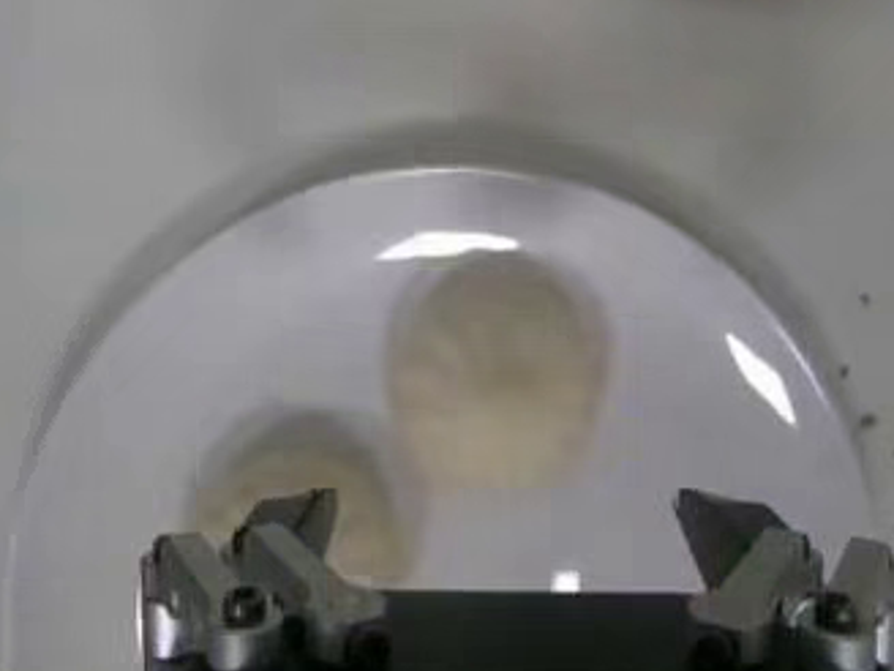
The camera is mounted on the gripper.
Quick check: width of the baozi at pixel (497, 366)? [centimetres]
8.4 cm
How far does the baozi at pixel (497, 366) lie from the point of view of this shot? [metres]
0.341 m
